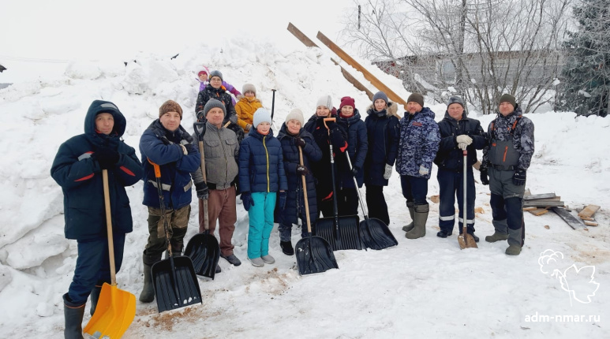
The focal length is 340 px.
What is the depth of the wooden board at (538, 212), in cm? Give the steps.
Edge pixels: (529, 211), (548, 210)
Actual size ≈ 33.7 cm
Size in pixels = √((548 - 529)² + (211 - 210)²) = 19 px
Distance = focal length · actual size / size in pixels = 340 · 33.7 / 19 = 603.1 cm
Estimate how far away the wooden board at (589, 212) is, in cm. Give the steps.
Edge pixels: (595, 205), (582, 218)
Actual size ≈ 32.4 cm
Size in pixels = √((595 - 582)² + (218 - 205)²) = 18 px
Distance = focal length · actual size / size in pixels = 340 · 32.4 / 18 = 612.0 cm
